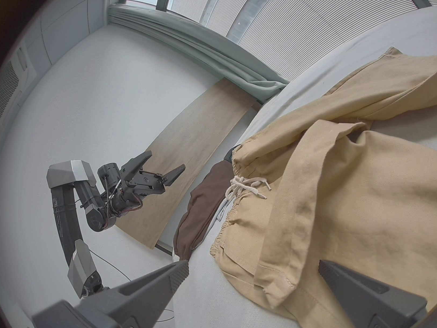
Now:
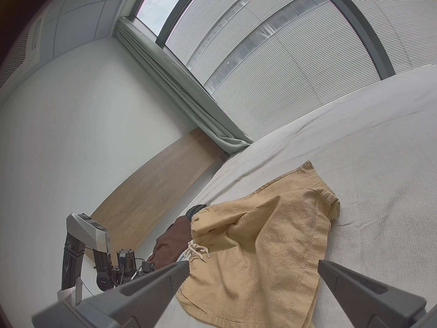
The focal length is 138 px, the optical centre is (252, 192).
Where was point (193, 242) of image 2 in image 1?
[239, 176]
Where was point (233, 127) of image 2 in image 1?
[264, 69]
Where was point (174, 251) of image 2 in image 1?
[212, 200]
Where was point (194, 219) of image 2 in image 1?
[236, 149]
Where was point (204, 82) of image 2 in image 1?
[220, 29]
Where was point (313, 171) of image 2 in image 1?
[405, 55]
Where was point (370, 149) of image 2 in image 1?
out of view
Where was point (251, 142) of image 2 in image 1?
[287, 82]
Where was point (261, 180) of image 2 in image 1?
[325, 88]
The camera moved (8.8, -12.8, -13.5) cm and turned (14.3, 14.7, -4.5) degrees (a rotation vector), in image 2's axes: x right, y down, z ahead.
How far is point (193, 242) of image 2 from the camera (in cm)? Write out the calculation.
In image 1: (239, 176)
Lens distortion: too large to triangulate
Depth by eye: about 41.5 cm
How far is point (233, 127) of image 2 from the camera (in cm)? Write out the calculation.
In image 1: (264, 69)
Lens distortion: too large to triangulate
Depth by eye: about 123.4 cm
